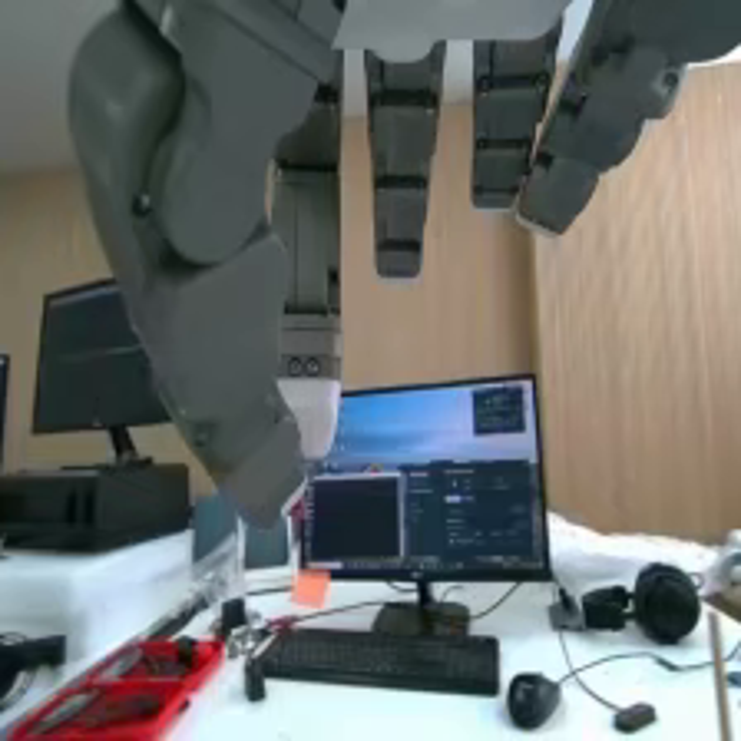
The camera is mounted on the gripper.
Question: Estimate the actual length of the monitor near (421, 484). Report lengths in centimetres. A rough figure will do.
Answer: 53 centimeters.

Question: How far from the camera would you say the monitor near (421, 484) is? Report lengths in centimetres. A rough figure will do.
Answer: 101 centimeters.

